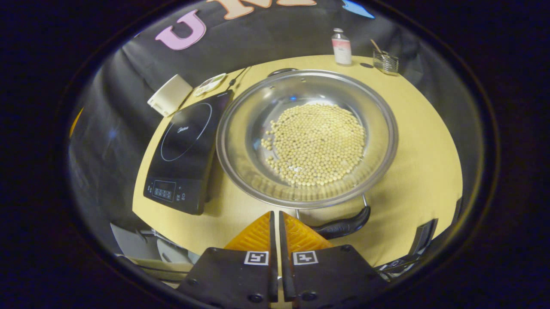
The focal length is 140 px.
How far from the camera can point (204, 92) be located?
1.568 feet

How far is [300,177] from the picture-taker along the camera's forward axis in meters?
0.210

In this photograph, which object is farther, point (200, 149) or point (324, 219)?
point (200, 149)

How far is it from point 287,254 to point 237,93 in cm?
49.0

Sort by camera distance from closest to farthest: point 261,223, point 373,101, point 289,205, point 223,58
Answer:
1. point 261,223
2. point 289,205
3. point 373,101
4. point 223,58

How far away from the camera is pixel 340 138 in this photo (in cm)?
22.1

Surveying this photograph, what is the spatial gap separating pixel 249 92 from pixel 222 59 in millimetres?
468

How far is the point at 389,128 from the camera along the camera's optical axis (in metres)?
0.149

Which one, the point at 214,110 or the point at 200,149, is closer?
the point at 200,149

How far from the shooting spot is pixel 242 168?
0.205 metres

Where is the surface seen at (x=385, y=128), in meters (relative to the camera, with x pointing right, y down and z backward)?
(0.167, -0.050, -0.158)

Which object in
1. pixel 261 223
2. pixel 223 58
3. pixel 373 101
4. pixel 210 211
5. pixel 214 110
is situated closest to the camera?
pixel 261 223

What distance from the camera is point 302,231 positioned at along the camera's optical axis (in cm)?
9.9

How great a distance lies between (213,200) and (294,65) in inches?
22.46

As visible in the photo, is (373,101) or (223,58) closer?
(373,101)

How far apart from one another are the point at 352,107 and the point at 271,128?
172mm

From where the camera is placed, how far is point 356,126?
217 millimetres

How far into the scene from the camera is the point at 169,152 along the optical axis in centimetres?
26.8

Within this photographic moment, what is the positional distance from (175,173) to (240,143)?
158 millimetres

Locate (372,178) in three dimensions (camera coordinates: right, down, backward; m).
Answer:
(0.114, 0.027, -0.132)

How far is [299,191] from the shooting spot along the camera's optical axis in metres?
0.185

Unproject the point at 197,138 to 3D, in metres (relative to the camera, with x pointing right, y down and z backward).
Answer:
(-0.168, -0.048, -0.261)

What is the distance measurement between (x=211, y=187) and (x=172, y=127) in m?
0.260
